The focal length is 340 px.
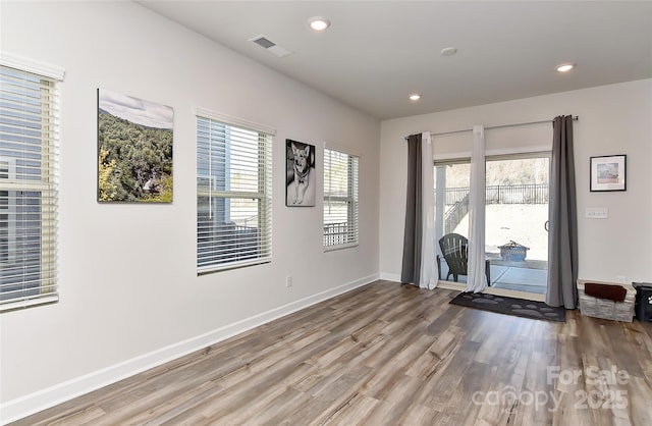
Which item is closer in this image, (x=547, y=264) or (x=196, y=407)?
(x=196, y=407)

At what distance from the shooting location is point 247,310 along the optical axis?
3477mm

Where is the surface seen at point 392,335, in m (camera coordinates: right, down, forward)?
(0.66, 1.21, 3.34)

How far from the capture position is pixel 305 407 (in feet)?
7.06

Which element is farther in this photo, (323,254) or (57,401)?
(323,254)

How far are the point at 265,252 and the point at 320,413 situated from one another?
195 centimetres

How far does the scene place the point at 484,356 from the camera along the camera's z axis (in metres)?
2.89

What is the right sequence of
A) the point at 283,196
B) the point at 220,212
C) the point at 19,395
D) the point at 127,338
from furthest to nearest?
the point at 283,196 → the point at 220,212 → the point at 127,338 → the point at 19,395

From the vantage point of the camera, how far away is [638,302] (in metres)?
3.78

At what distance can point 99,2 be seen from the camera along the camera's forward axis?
2.34 m

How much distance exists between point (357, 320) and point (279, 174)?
6.09 feet

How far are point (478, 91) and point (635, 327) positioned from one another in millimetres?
3175

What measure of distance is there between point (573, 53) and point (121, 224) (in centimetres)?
433

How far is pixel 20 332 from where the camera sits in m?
2.03

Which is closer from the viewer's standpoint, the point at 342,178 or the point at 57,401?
the point at 57,401

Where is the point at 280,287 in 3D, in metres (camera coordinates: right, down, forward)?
(-0.52, 0.86, 3.89)

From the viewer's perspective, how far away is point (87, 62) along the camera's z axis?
2.29m

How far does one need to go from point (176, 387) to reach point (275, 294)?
1.57 m

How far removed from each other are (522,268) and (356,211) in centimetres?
254

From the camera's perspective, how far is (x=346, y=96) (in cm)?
464

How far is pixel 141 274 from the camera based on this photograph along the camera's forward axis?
8.56 ft

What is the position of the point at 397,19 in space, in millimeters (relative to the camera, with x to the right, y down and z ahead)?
(579, -1557, 2727)

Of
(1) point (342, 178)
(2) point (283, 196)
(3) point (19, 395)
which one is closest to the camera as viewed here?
(3) point (19, 395)
